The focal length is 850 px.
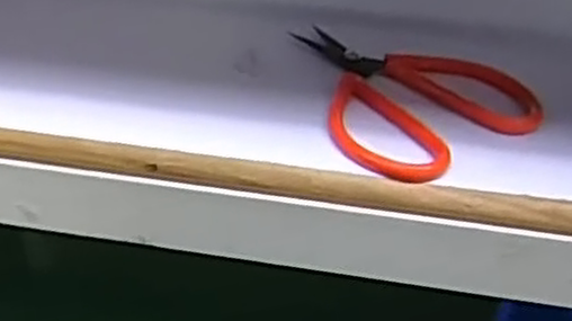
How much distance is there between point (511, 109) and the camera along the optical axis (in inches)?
16.08

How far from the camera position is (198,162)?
368mm

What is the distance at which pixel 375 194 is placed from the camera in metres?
0.364

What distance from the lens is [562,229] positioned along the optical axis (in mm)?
362

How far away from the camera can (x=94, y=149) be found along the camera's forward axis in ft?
1.204

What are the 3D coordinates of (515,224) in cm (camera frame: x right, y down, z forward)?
(9.4, 2.7, 36.1)

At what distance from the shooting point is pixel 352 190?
14.37 inches

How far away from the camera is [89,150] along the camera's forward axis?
14.47 inches

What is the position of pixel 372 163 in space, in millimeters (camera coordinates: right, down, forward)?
(36, 2, 369)

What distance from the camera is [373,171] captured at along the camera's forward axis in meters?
0.368

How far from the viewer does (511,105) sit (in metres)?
0.409
